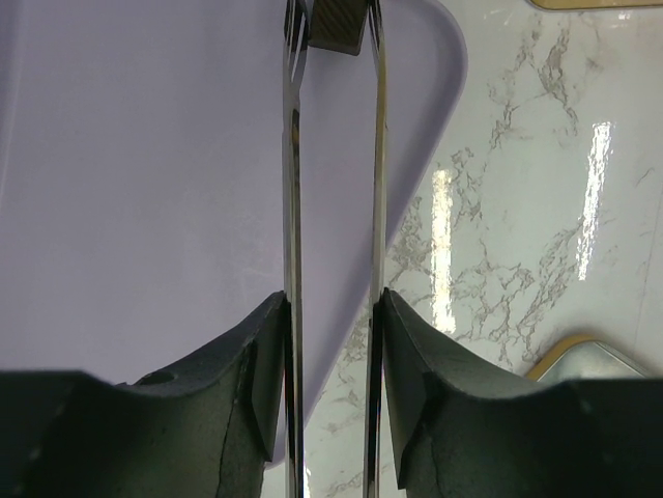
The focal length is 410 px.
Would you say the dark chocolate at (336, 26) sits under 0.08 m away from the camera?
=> no
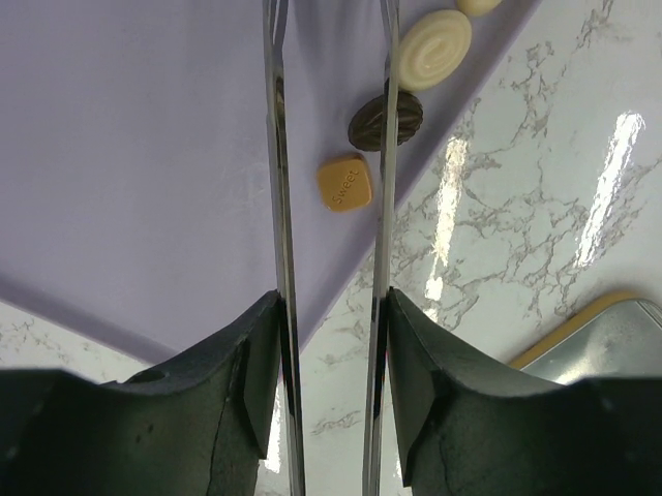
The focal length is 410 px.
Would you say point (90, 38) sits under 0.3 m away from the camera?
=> yes
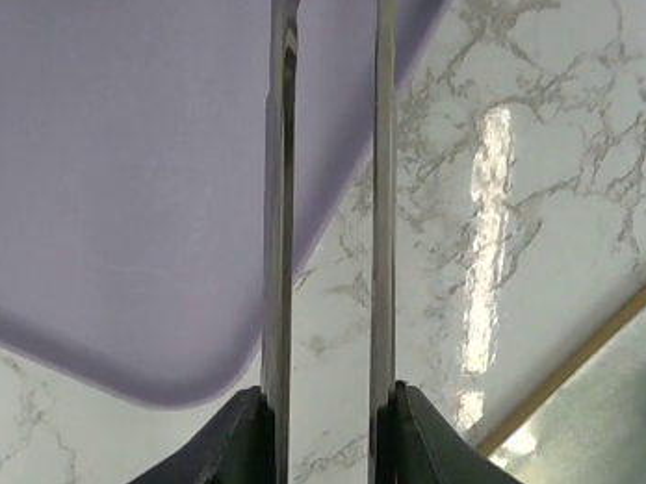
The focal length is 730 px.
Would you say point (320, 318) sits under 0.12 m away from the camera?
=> no
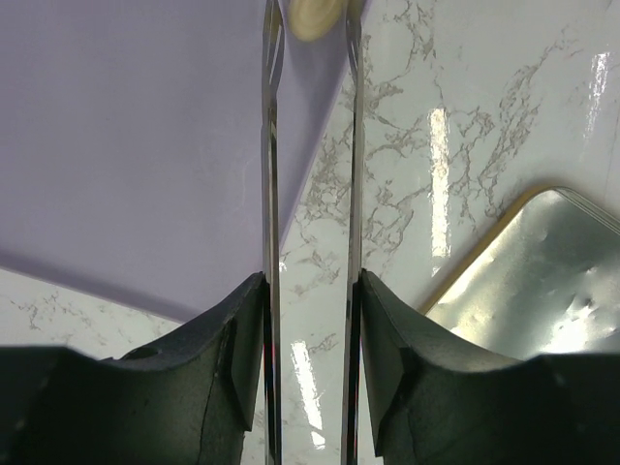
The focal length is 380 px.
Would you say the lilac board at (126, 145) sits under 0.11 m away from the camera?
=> no
